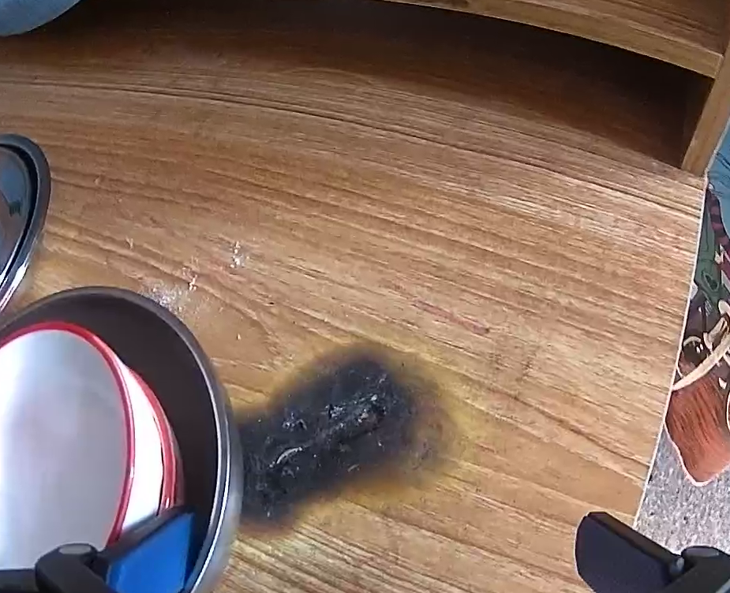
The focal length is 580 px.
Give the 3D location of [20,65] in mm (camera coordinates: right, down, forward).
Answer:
(-273, -194, 382)

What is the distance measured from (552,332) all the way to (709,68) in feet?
0.415

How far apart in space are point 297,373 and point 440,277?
6.6 centimetres

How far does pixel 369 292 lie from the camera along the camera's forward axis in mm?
225

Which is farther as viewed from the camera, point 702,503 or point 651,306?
point 702,503

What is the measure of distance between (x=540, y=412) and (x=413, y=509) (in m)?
0.055

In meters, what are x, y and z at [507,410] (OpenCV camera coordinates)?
(0.049, 0.038, 0.193)

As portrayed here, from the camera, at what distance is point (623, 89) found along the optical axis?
272 millimetres

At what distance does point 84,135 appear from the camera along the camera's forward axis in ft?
1.020

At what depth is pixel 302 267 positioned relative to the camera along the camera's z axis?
0.236 meters

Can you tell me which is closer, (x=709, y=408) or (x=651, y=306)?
(x=651, y=306)

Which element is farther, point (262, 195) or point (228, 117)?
point (228, 117)

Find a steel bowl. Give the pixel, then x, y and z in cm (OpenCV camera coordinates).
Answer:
[212, 412], at (-4.2, 3.1, 15.3)

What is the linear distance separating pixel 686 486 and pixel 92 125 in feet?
3.133

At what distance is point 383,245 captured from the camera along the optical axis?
0.236 m

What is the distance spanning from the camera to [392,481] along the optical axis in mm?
186

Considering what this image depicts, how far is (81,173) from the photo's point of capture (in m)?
0.292

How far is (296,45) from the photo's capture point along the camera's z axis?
321 mm
